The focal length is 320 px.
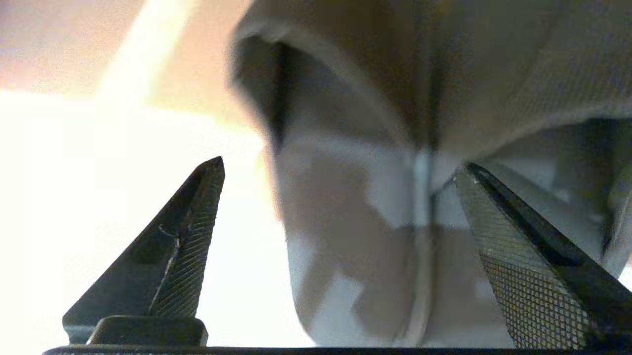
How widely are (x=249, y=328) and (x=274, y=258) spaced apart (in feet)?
0.225

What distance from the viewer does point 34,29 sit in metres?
0.289

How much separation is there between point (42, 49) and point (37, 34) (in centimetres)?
1.7

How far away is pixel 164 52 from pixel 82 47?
91 millimetres

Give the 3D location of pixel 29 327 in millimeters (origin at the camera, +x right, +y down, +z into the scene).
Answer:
(-342, 180, 379)

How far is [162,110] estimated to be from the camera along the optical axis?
22.9cm

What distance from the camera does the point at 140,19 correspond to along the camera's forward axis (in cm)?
24.2

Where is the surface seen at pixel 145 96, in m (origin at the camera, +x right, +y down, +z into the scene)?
(-0.127, -0.061, 0.235)

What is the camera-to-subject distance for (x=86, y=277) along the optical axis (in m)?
0.343

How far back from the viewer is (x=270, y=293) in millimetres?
262

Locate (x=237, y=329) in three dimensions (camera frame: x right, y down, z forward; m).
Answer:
(-0.068, 0.132, 0.274)

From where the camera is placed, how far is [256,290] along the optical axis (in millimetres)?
266

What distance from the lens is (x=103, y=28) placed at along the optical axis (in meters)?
0.256

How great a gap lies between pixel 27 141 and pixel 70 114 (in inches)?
2.55

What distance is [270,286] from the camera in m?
0.262

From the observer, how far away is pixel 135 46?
243 mm
